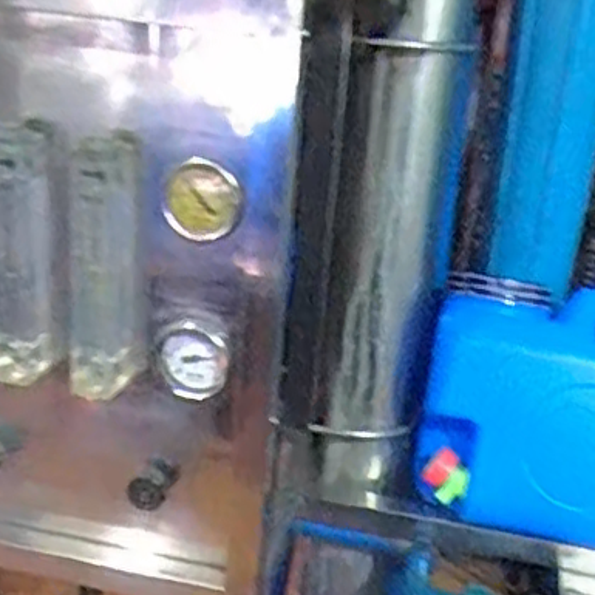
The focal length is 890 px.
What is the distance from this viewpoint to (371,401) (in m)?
0.933

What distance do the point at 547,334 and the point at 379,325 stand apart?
17.4cm

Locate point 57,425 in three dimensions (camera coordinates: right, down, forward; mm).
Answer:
(-217, 117, 807)

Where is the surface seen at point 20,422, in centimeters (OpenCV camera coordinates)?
(-25.4, 11.5, 81.6)

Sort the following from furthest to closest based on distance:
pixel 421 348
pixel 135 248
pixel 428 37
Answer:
pixel 421 348
pixel 428 37
pixel 135 248

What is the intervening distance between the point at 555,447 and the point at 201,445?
0.339m

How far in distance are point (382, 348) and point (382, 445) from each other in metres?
0.114

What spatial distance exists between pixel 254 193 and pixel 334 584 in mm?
546

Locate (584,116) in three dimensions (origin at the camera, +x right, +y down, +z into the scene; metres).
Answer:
(0.302, -0.190, 0.930)

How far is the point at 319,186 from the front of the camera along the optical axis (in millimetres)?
853

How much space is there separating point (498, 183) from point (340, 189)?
18.8cm

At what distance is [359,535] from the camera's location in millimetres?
989

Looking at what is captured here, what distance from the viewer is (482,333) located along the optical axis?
0.892 m

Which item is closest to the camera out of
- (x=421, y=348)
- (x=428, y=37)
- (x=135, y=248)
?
(x=135, y=248)

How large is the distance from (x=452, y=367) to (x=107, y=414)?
339mm

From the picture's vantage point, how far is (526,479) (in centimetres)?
85.1

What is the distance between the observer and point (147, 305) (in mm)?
764

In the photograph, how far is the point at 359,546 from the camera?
99.6 cm

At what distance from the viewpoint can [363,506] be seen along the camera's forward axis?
3.174 feet

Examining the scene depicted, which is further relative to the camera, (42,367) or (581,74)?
(581,74)

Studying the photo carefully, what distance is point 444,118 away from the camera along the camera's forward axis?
879mm

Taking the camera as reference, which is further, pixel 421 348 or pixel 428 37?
pixel 421 348

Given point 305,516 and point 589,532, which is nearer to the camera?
point 589,532
